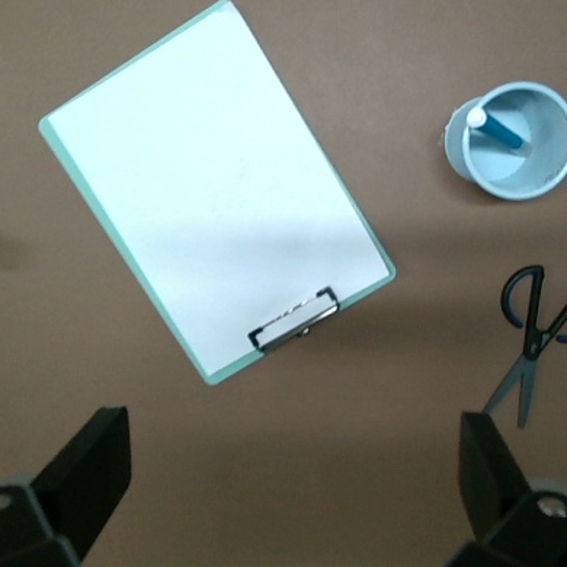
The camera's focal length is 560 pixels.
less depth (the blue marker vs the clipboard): the blue marker
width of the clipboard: 8.8 in
